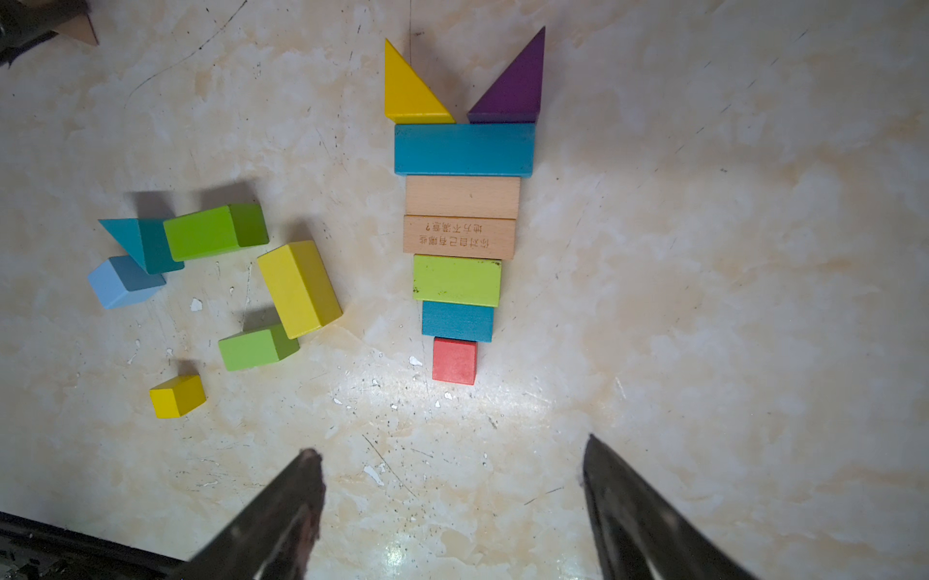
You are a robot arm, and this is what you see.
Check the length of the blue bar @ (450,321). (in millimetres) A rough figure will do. approximately 50 millimeters
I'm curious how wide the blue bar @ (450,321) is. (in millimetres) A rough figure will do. approximately 23 millimeters
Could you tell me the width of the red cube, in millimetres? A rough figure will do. approximately 31 millimeters
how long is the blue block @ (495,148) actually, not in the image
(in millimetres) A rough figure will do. approximately 89 millimeters
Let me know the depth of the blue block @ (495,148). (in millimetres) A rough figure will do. approximately 202 millimeters
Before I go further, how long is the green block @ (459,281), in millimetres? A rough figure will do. approximately 60 millimeters
